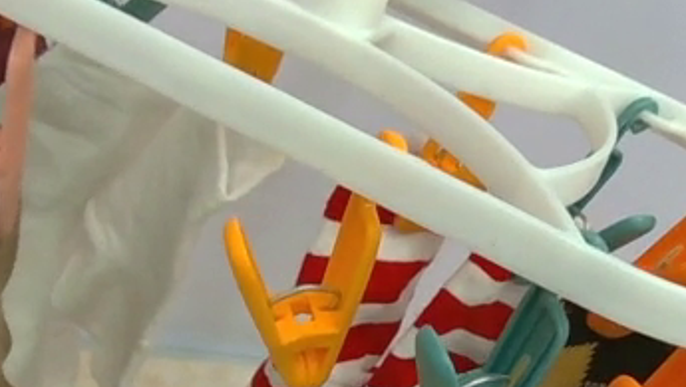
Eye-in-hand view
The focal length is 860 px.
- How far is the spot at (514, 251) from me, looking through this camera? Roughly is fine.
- About 16 centimetres
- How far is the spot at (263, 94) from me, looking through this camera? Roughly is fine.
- About 17 centimetres
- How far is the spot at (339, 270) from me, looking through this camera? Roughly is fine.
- About 20 centimetres
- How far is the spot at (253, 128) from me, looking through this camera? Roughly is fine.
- About 17 centimetres
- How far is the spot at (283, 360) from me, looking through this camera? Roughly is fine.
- About 20 centimetres
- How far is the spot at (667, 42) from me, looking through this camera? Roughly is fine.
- About 64 centimetres
